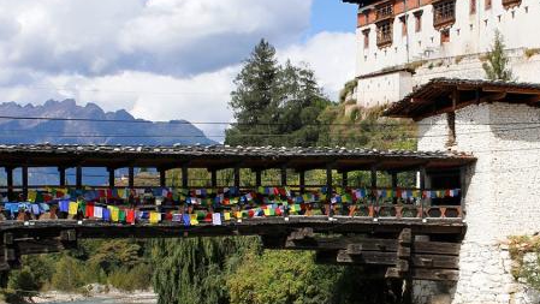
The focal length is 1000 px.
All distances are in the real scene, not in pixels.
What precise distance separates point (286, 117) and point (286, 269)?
45.4 meters

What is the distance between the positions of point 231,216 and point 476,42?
42.7 metres

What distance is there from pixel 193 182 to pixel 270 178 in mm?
3573

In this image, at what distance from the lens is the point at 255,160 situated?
27951 millimetres

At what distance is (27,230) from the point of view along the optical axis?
84.5 ft

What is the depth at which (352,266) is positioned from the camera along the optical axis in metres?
32.6

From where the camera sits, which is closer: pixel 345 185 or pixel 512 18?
pixel 345 185

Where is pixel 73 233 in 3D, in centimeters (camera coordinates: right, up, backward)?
(-490, -206, -2587)

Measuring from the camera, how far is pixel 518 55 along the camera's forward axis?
2415 inches

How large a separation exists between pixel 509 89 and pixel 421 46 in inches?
1708

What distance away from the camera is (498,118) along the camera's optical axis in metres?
29.9

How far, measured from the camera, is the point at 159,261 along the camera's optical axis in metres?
42.1

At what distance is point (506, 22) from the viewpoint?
6421 cm

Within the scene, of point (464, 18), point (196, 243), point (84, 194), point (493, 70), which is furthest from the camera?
point (464, 18)

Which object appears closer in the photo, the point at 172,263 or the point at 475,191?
the point at 475,191

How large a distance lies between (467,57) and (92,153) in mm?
44171

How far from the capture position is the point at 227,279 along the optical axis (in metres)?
38.2

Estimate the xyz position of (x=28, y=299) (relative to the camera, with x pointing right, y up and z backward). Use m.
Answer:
(-16.21, -9.99, -69.83)

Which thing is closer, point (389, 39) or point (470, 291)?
point (470, 291)

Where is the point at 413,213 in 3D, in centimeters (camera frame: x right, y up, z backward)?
(447, -192, -3093)

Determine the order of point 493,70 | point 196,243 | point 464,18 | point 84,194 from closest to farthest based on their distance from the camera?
point 84,194
point 196,243
point 493,70
point 464,18

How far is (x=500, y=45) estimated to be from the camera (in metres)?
59.7

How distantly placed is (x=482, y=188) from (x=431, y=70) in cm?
3947
